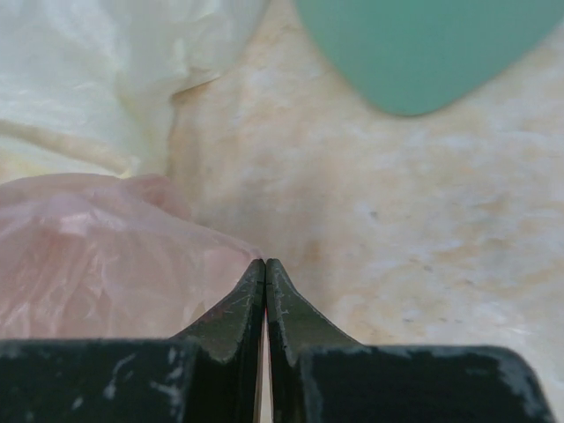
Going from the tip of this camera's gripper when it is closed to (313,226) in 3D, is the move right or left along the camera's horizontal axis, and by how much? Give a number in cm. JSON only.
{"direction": "right", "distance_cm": 3.2}

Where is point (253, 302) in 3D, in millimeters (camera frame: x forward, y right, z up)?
(100, -8, -24)

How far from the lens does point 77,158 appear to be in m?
0.386

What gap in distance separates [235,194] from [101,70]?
14.3 centimetres

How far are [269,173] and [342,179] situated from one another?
0.065 metres

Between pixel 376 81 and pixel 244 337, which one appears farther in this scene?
pixel 376 81

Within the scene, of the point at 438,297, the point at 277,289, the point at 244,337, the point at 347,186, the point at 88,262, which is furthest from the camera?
the point at 347,186

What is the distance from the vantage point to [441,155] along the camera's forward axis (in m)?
0.299

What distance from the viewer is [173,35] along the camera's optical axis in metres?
0.333

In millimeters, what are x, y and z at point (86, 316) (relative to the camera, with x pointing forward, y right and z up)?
(253, -132, -71)

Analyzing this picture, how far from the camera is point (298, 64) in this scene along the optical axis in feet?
1.176

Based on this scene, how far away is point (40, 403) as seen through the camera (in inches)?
1.14

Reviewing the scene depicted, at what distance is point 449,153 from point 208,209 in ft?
0.684

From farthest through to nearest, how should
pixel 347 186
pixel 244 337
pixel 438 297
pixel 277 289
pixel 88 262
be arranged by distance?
pixel 347 186 > pixel 438 297 > pixel 88 262 > pixel 277 289 > pixel 244 337

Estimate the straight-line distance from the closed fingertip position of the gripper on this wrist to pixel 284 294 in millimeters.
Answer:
45

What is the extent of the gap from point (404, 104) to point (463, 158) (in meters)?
0.063

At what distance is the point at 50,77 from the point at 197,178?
141 mm

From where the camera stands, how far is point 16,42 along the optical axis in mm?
272

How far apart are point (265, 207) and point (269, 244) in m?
0.033

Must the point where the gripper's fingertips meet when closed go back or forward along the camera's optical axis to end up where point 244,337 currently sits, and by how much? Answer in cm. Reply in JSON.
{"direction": "back", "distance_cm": 7.1}

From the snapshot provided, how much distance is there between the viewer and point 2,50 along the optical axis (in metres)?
0.268

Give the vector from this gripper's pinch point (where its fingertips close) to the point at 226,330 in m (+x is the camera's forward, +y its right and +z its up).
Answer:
(-0.068, -0.006, -0.004)

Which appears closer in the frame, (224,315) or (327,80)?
(224,315)

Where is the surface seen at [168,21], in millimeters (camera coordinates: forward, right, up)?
(326, -98, 164)

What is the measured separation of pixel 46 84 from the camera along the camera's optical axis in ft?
0.880

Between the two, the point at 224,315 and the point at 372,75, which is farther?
the point at 372,75

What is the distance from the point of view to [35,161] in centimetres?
40.4
